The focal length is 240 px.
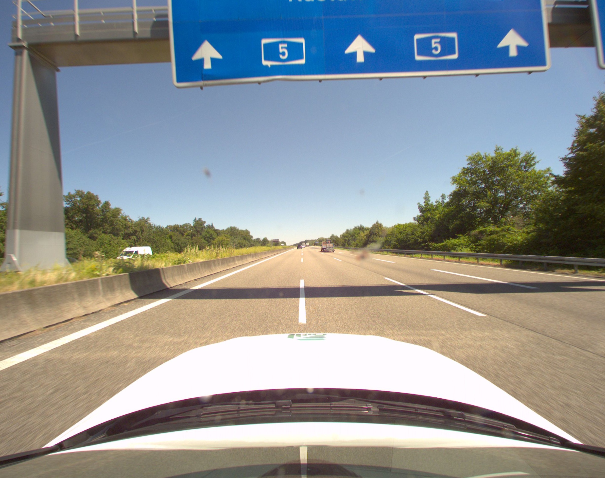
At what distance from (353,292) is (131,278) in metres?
6.71

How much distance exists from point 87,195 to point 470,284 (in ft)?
238

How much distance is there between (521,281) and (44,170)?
52.2 ft

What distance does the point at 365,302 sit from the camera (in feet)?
20.3

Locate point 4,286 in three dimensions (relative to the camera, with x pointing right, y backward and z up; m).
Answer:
(-5.57, -4.49, -0.89)

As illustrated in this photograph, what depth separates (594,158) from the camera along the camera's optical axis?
11.9m

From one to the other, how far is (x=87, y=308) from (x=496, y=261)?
22.0 meters

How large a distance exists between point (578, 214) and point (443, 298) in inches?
506

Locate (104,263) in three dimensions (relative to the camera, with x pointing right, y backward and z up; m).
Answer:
(-6.07, -7.36, -0.74)

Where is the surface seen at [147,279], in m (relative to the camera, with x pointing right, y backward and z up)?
(-5.06, -7.80, -1.31)

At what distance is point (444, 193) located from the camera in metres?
33.6

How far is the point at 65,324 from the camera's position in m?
4.79

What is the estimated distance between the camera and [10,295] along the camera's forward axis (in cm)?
418

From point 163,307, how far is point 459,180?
30.0 m

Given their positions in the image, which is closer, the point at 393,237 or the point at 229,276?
the point at 229,276

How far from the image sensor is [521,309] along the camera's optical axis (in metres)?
5.34

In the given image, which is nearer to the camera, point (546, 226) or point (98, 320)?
point (98, 320)

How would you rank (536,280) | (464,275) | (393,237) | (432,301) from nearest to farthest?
(432,301)
(536,280)
(464,275)
(393,237)

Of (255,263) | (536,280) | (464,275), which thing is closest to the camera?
(536,280)

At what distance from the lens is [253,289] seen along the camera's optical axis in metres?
8.43

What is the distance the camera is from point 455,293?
710cm

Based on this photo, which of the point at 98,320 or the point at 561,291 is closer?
the point at 98,320

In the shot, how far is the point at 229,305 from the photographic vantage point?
6.16 metres
